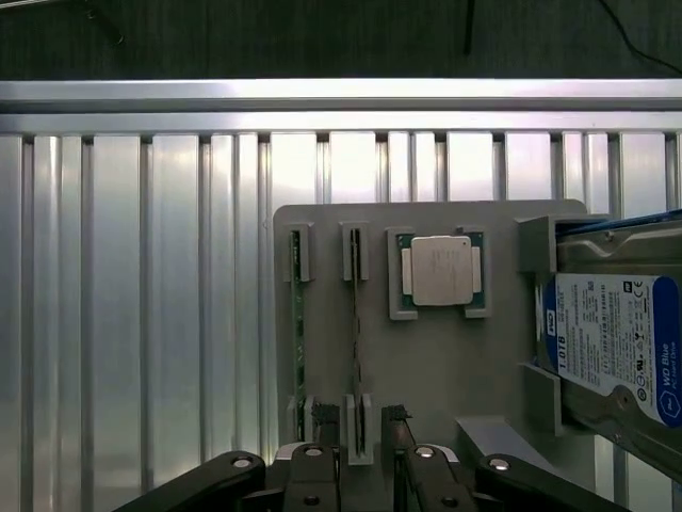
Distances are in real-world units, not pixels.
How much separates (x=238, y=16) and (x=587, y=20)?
988mm

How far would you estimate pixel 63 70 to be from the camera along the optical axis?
1126mm

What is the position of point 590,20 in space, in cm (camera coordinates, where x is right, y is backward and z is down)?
(71.6, -118.4, -68.5)

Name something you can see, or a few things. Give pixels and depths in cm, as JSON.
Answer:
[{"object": "grey parts tray", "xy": [426, 372], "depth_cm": 27.2}, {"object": "square processor chip", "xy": [439, 269], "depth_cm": 26.1}, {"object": "hard drive", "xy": [613, 352], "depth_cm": 19.4}, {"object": "ribbed metal table", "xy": [137, 321], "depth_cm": 27.7}, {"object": "ram", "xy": [354, 341], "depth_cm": 27.0}]

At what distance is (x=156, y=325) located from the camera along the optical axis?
277 mm

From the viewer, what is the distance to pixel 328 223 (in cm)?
27.5

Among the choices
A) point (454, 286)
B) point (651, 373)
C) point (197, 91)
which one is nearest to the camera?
point (651, 373)

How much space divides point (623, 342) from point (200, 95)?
0.282 metres

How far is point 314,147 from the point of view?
283 mm

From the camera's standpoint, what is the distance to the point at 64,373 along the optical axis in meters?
0.275

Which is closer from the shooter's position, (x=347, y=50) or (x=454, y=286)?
(x=454, y=286)

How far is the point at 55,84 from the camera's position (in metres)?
0.279

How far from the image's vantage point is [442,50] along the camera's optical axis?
3.809 feet

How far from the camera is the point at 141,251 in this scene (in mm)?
279

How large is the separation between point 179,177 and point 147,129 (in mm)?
39

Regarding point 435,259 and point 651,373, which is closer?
point 651,373

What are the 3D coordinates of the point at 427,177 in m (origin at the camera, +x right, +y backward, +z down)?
(0.059, -0.284, -0.056)

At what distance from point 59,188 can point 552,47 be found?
51.84 inches
